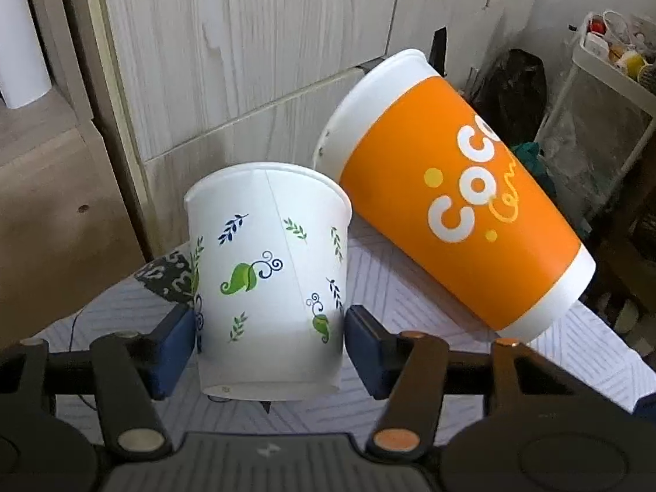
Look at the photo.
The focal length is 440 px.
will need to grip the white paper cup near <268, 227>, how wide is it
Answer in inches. 2.1 inches or so.
